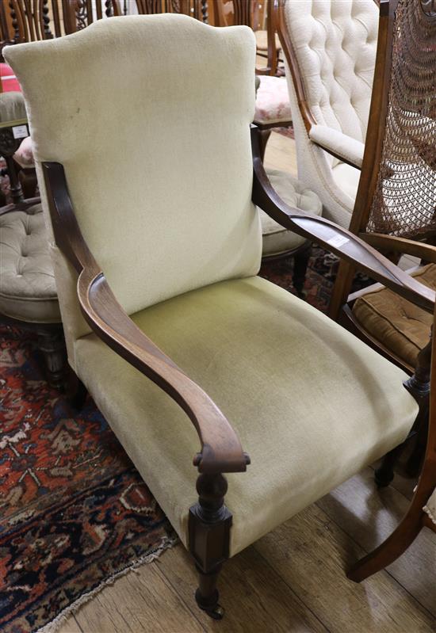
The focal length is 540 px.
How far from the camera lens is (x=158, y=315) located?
3.43 ft

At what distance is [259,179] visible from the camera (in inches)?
43.9

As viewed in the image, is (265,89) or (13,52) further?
(265,89)

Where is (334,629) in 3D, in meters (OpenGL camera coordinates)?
(0.20, -0.55, -0.95)

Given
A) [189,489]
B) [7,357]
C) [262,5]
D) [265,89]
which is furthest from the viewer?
[262,5]

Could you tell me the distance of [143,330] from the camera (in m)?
1.01

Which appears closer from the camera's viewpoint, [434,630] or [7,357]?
[434,630]

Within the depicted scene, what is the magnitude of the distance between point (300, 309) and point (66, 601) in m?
0.69

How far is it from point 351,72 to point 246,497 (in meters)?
1.50

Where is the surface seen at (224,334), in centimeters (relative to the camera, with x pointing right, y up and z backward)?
(1, -3, -100)

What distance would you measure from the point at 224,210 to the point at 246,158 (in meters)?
0.12

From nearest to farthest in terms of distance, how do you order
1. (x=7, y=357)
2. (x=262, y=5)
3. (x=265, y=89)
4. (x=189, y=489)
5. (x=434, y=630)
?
(x=189, y=489)
(x=434, y=630)
(x=7, y=357)
(x=265, y=89)
(x=262, y=5)

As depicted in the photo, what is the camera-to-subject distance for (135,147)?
36.5 inches

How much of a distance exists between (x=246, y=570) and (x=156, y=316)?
0.51 m

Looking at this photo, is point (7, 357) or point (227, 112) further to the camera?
point (7, 357)

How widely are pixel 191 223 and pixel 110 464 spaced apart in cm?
57

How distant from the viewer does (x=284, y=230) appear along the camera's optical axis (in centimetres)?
149

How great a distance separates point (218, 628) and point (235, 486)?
34 centimetres

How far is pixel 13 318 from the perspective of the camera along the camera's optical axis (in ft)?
4.09

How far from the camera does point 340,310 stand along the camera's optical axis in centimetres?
129

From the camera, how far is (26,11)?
2297 mm

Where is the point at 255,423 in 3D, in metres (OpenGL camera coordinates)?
(0.06, -0.17, -0.85)

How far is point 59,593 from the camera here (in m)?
0.98
